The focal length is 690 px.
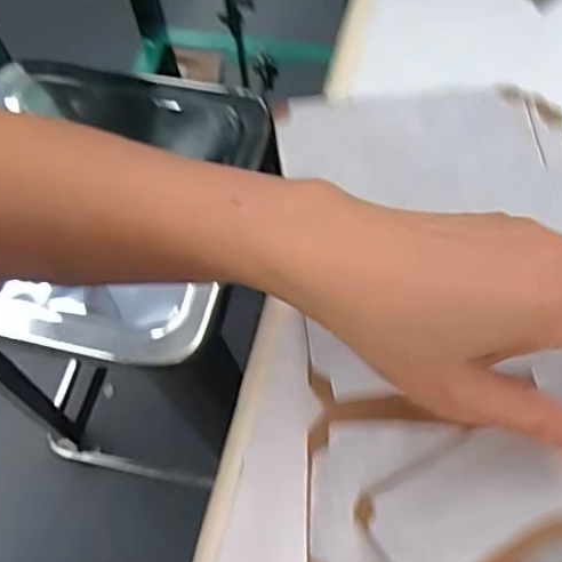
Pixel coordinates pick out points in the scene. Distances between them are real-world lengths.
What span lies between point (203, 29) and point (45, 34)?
447 millimetres

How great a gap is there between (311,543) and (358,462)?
0.124ft

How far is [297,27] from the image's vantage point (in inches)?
51.05

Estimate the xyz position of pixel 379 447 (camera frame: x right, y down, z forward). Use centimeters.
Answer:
(4.3, 7.2, 29.7)

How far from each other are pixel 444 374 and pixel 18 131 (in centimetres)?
20.3

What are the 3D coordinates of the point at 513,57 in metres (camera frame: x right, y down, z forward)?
(0.163, -0.156, 0.464)

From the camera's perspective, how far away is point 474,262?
0.729ft

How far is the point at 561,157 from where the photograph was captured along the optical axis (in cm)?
36.5

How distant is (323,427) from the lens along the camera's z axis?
0.301 metres

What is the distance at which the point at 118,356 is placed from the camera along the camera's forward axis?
58.2cm

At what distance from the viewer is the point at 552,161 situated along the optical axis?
1.192 ft

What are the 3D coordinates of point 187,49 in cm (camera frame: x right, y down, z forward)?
(-16.7, -42.5, 127.3)

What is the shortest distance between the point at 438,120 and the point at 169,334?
297 mm

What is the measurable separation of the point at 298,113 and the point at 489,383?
7.88 inches

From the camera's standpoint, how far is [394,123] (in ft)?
1.226

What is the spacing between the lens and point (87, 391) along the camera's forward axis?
1124 millimetres

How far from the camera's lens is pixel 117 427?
3.711 ft
